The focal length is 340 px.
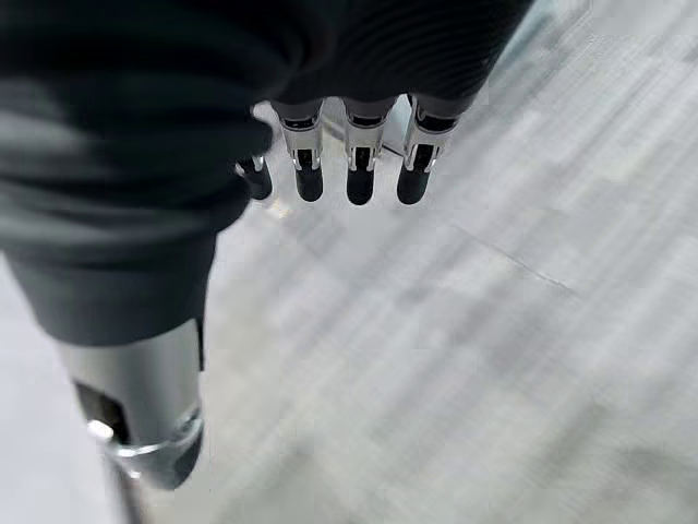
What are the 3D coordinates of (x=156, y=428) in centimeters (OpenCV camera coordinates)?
(-4.5, 3.9, 8.9)

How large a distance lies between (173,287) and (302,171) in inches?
5.55

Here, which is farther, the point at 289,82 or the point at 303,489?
the point at 303,489

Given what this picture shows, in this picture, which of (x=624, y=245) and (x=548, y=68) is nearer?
(x=624, y=245)

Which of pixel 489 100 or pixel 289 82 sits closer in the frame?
pixel 289 82

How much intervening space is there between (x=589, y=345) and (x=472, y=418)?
8.64 inches

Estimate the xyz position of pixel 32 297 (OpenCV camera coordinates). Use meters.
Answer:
(-0.049, 0.003, 0.057)

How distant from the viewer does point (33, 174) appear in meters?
0.04

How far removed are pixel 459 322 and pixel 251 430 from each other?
517 millimetres

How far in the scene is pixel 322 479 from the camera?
2.185 feet

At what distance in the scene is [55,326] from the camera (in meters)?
0.06

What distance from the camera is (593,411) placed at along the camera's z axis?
20.35 inches

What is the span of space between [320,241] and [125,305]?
0.86 m

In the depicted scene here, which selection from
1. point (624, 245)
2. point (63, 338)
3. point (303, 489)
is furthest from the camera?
point (303, 489)

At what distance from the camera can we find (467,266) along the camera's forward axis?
2.299 ft

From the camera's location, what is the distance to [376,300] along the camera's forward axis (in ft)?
2.51

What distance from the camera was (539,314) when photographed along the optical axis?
605 millimetres

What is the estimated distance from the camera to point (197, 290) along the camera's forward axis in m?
0.07

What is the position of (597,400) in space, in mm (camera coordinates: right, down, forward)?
(400, 185, 521)

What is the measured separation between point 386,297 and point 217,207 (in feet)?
2.33

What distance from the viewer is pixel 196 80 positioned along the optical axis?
5.1 cm

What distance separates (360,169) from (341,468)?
627 mm

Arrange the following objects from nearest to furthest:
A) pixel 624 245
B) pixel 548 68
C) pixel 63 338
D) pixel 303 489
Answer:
1. pixel 63 338
2. pixel 624 245
3. pixel 303 489
4. pixel 548 68
